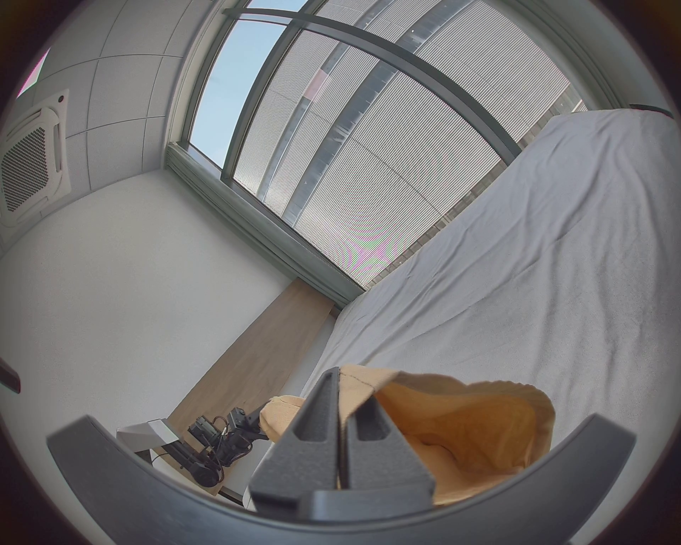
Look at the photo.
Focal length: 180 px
(1) Estimate the camera's range to the point at 421,185.
[A] 22 cm [B] 101 cm [C] 47 cm [D] 10 cm
Solution: B
(2) Compare the depth of the point at 265,252 and the point at 336,139; which is closer to the camera?
[A] the point at 265,252 [B] the point at 336,139
Solution: B
(3) Estimate the camera's range to the point at 284,349.
[A] 109 cm [B] 34 cm [C] 61 cm
Solution: A
(4) What's the z-distance of the point at 286,191 from the camera?
[A] 135 cm [B] 26 cm [C] 45 cm [D] 78 cm
Solution: A
(5) Find the depth of the point at 244,146.
[A] 61 cm [B] 127 cm
Solution: B
